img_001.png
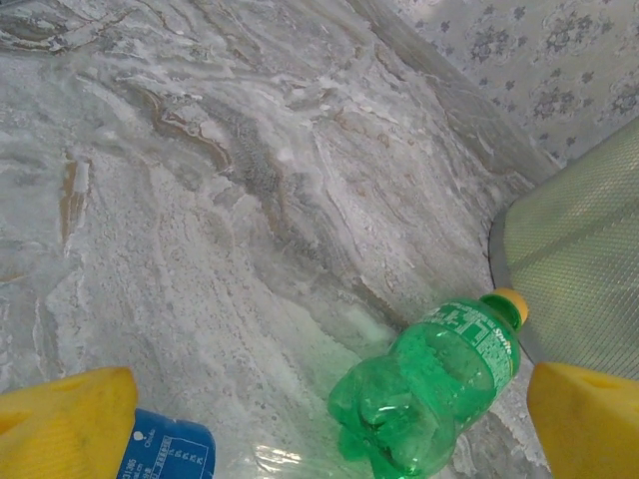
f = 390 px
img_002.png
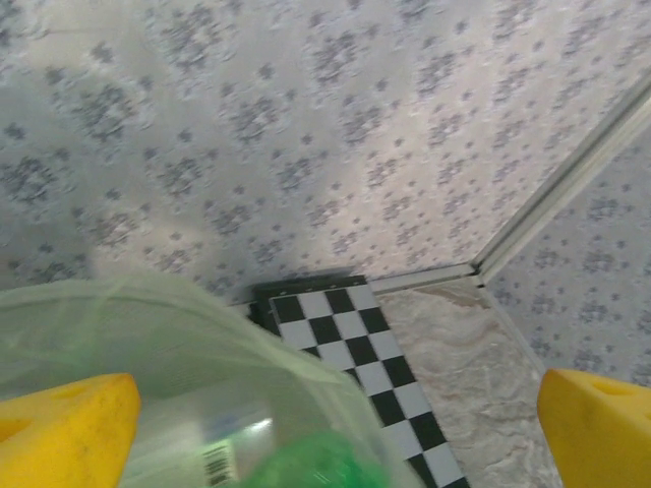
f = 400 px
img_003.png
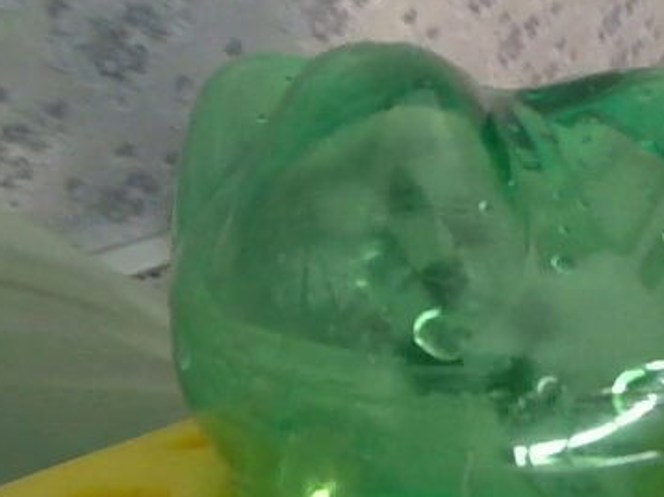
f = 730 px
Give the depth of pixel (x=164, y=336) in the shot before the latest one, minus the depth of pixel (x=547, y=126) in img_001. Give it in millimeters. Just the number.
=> -287
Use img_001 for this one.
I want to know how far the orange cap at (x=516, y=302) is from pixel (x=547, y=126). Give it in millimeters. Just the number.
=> 377
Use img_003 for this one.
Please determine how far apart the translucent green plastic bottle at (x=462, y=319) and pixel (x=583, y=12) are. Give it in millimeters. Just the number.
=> 542
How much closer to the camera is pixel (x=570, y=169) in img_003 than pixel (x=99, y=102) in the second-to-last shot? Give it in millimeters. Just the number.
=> 217
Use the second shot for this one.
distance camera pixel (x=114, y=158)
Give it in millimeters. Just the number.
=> 326
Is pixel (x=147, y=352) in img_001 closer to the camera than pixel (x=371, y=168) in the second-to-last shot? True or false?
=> True
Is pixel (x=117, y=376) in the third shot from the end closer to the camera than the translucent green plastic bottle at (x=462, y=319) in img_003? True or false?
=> False
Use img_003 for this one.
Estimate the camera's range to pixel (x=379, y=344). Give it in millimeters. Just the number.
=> 65
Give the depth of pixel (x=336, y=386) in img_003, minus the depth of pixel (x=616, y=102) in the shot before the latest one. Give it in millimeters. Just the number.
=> -501
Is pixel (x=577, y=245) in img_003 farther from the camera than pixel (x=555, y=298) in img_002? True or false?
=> False
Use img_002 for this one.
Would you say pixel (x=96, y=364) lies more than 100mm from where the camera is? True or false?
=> True
